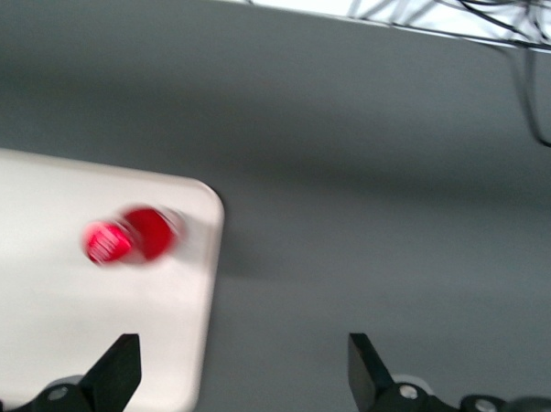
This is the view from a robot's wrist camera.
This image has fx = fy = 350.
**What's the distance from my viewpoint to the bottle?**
23.7 centimetres or so.

